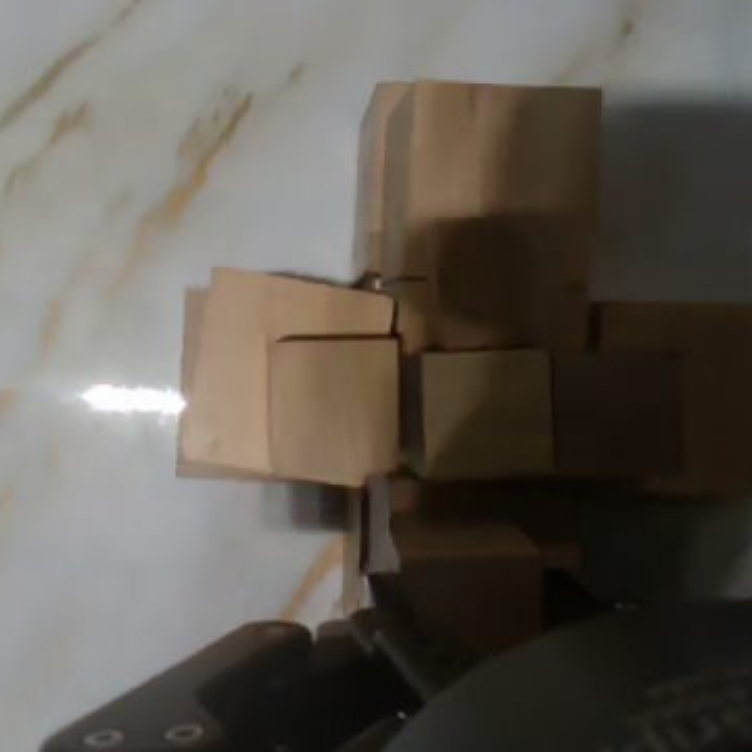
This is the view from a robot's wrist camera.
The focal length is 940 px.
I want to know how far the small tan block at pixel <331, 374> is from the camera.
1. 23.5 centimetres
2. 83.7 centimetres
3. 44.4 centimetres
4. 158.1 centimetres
1
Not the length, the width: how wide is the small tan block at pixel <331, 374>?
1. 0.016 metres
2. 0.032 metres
2
